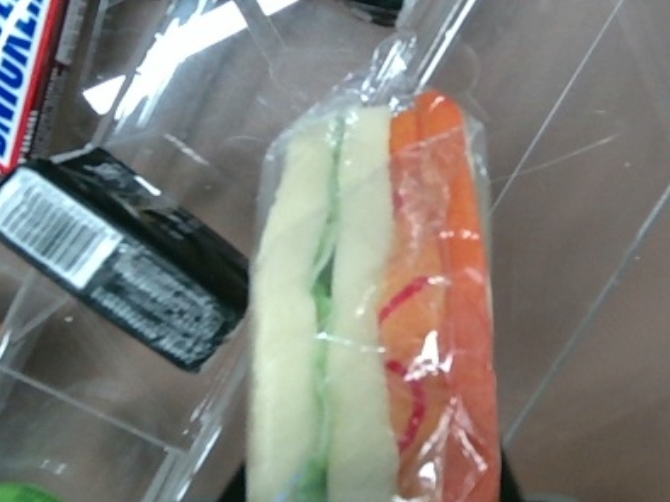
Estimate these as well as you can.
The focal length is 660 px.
(1) How much distance separates the camera from the point at (565, 75)? Answer in a sentence.
Solution: The point at (565, 75) lies at roughly 11.7 in from the camera.
(2) Tell me the distance from the viewpoint to the sandwich at pixel (373, 385). Answer in a sentence.
Solution: From the viewpoint of this photo, the sandwich at pixel (373, 385) is 4.9 in away.
(3) Given 11 in, is the point at (295, 385) nearer the camera than that?
Solution: Yes.
(4) Please tell me the depth of the point at (497, 189) as seen from the camera. Answer in a sentence.
Solution: From the lens, the point at (497, 189) is about 12.4 in away.
(5) Measure how far the point at (126, 33) and the sandwich at pixel (373, 385) are from each other. Answer in a sentence.
Solution: The actual distance between the point at (126, 33) and the sandwich at pixel (373, 385) is close to 9.4 in.
(6) Which is closer: the point at (126, 33), the point at (179, 354)? Answer in a sentence.
Solution: From the camera's viewpoint, the closer of the point at (126, 33) and the point at (179, 354) is the point at (179, 354).
(7) From this vantage point, how far off is the point at (473, 390)? Answer in a sentence.
Solution: The camera is separated from the point at (473, 390) by 4.8 in.
